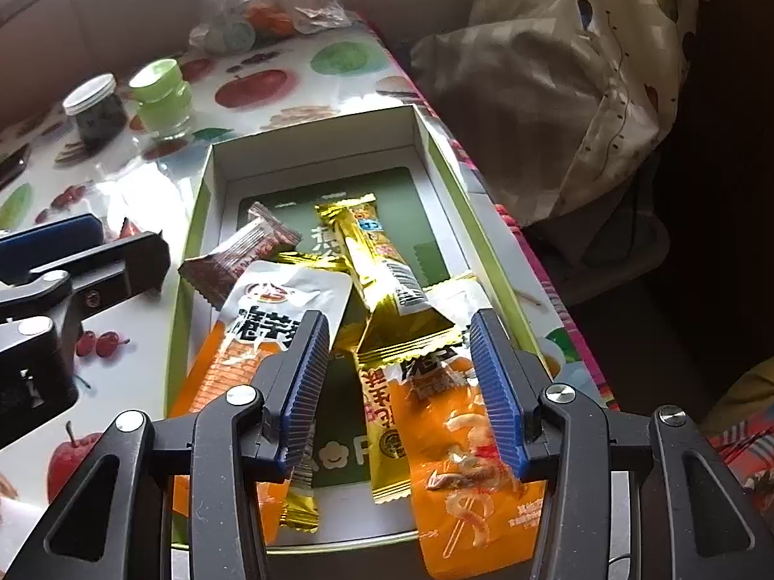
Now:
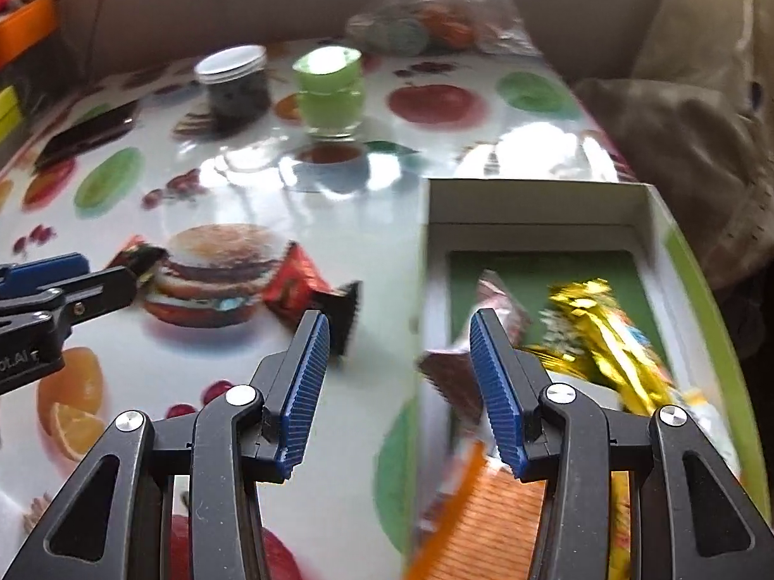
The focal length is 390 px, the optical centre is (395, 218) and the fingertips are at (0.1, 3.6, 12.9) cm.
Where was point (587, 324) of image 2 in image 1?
[337, 229]
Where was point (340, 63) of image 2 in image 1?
[163, 71]
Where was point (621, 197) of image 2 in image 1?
[394, 121]
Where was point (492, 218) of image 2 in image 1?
[277, 165]
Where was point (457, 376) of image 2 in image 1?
[206, 275]
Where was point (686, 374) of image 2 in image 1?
[461, 261]
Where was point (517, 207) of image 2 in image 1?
[296, 150]
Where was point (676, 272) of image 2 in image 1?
[440, 174]
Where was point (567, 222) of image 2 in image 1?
[346, 154]
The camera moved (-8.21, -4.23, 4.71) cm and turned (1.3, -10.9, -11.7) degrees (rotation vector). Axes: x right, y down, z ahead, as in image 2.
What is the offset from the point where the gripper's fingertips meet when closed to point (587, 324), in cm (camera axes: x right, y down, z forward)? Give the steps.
Same point in image 1: (337, 229)
Lens distortion: too large to triangulate
Depth by eye ≈ 16.3 cm
Right of the camera ≈ 9.0 cm
Down from the camera ≈ 5.0 cm
From the fingertips = (right, down, depth) − fingertips = (9.0, 5.0, 16.3) − (0.1, 3.6, 12.9) = (8.9, 1.4, 3.4) cm
Is that point where the fingertips would close? no
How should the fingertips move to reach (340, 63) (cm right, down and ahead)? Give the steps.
Same point in image 1: (163, 71)
Lens distortion: too large to triangulate
Depth by eye ≈ 28.5 cm
Right of the camera ≈ -4.4 cm
Down from the camera ≈ -12.1 cm
From the fingertips = (right, down, depth) − fingertips = (-4.4, -12.1, 28.5) − (0.1, 3.6, 12.9) = (-4.5, -15.7, 15.6) cm
Is that point where the fingertips would close? no
